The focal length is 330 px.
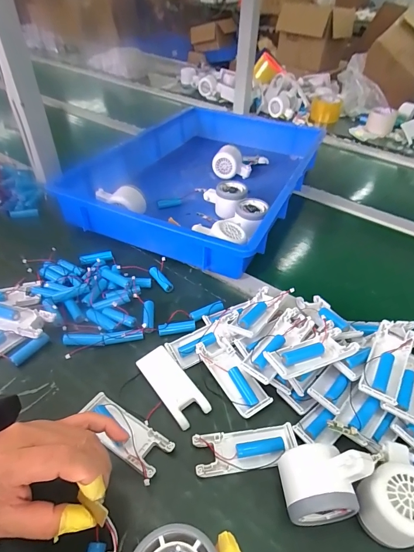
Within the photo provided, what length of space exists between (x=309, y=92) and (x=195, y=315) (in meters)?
1.07

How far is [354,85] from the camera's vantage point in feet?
3.66

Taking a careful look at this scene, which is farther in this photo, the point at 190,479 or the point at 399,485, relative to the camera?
the point at 190,479

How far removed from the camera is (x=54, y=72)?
1532 mm

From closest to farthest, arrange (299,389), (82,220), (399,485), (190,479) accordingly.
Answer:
1. (399,485)
2. (190,479)
3. (299,389)
4. (82,220)

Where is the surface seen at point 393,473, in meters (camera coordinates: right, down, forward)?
(0.162, 0.174, 0.266)

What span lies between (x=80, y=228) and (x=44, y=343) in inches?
9.31

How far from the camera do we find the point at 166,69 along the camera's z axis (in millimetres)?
1426

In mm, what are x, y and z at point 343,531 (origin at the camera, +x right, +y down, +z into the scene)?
(124, 234, 272)

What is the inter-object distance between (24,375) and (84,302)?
124 millimetres

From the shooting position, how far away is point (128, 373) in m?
0.39

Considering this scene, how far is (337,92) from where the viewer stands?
3.900 ft

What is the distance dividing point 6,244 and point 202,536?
559mm

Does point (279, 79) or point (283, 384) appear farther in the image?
point (279, 79)

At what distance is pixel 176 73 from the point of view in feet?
4.29

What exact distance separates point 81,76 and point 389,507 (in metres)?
1.74

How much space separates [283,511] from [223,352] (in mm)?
179

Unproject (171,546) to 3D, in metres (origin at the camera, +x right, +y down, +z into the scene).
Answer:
(-0.023, 0.172, 0.191)

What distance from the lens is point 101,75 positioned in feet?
4.76

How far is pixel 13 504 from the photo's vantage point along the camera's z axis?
218mm

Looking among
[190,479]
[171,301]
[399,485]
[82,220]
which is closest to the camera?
[399,485]

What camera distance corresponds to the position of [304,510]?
0.25 metres

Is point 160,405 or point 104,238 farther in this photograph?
point 104,238
